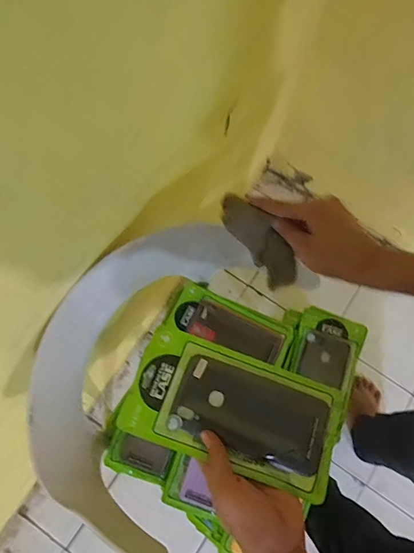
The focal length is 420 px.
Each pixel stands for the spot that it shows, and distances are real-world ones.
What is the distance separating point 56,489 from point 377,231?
114.8 centimetres

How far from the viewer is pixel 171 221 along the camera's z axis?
2.709ft

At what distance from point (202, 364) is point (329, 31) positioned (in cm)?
70.7

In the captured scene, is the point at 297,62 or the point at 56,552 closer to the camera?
the point at 297,62

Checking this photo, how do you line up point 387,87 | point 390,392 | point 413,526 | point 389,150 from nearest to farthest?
point 387,87 < point 389,150 < point 413,526 < point 390,392

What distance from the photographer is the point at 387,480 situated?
1.161 m

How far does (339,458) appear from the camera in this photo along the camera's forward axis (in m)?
1.178

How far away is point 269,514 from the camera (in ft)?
1.195

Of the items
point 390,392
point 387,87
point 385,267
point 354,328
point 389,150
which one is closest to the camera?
point 385,267

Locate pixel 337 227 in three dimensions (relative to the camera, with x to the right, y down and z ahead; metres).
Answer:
(0.132, -0.049, 0.423)

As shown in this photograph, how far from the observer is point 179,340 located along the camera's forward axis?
448 millimetres

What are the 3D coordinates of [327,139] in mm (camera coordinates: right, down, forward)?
(308, -349, 1069)

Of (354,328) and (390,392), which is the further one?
(390,392)

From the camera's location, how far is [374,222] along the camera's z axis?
129.3cm

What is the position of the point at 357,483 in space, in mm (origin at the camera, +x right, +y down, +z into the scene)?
(422, 581, 1176)

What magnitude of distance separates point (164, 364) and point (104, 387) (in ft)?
2.774

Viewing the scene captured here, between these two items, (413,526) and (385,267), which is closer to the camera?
(385,267)

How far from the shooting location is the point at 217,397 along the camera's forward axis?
1.387 ft

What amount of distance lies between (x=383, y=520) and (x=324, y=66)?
45.38 inches

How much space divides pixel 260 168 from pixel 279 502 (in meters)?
1.154

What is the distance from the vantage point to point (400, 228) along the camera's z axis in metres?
1.249

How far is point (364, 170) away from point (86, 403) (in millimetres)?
995

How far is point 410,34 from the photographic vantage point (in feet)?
2.411
